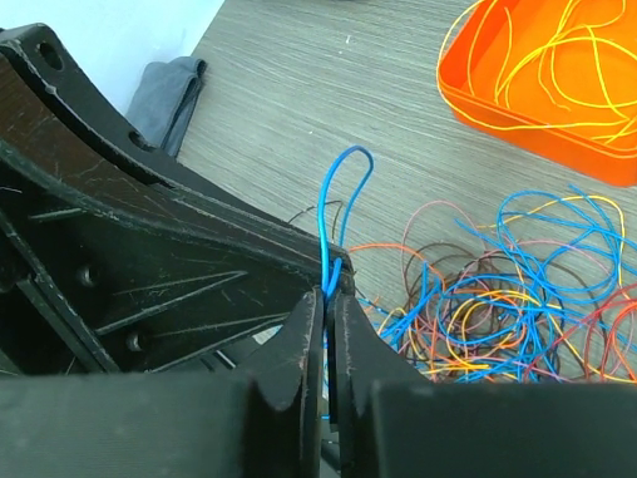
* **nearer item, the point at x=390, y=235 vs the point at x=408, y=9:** point at x=390, y=235
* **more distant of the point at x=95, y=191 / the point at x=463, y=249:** point at x=463, y=249
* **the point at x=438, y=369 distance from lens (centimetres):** 38.5
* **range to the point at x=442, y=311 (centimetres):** 40.5
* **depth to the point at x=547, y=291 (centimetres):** 37.1
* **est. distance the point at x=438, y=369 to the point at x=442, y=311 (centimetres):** 4.8
